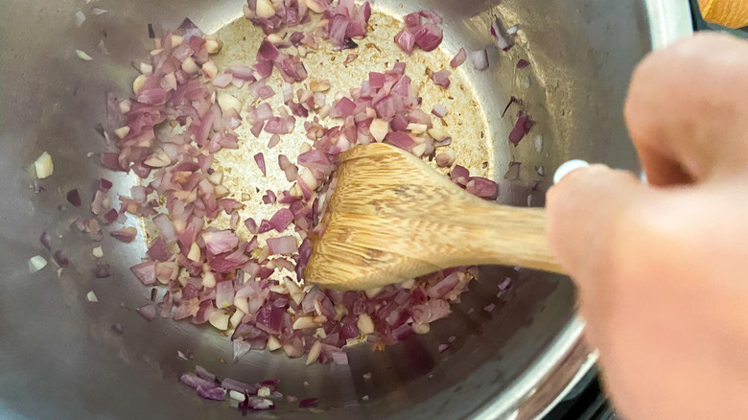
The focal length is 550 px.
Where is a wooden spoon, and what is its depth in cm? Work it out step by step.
Position in the image: (415, 225)
Edge pixels: (323, 220), (544, 233)
Apparent size = sqrt((544 - 323)**2 + (233 - 220)**2) = 221 px
True size ~ 10.0 cm
Depth = focal length * true size / apparent size = 550 * 10.0 / 221 = 24.9 cm
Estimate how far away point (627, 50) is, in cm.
23.4
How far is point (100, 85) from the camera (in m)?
0.313
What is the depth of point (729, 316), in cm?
10.7
